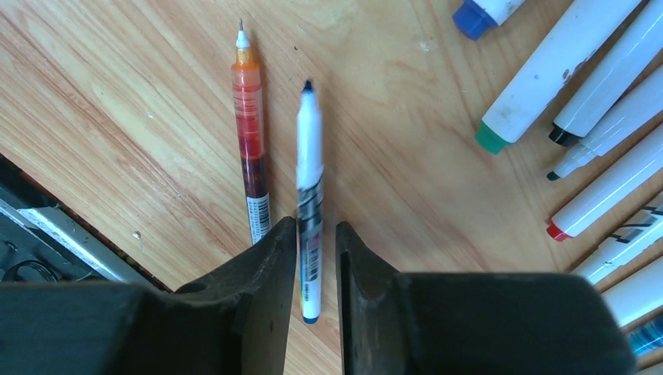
how far forward must the claw go to be level with the white pen @ (309, 116)
1.0 centimeters

Left or right of the claw is the purple cap?
right

